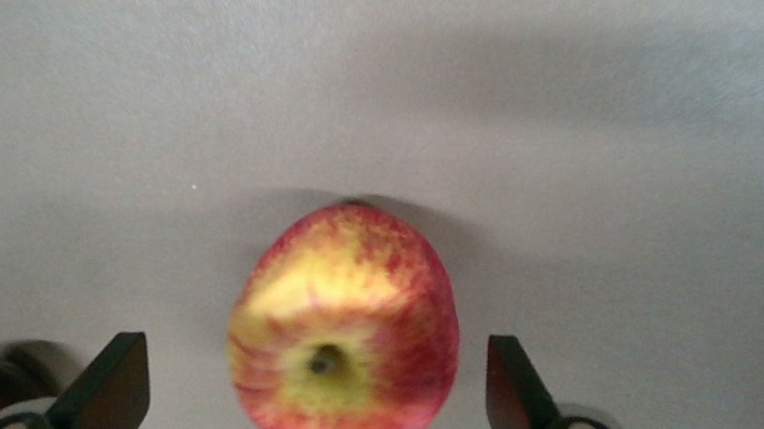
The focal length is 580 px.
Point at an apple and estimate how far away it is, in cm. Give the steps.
Pixel: (343, 336)
Opposite edges: (245, 286), (450, 389)
Apparent span = sqrt((450 - 245)^2 + (389 - 286)^2) = 229 px
True span: about 6.6 cm
Distance = focal length * true span / apparent span = 580 * 6.6 / 229 = 16.7 cm
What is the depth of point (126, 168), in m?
0.221
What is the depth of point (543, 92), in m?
0.199
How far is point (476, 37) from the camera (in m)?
0.199
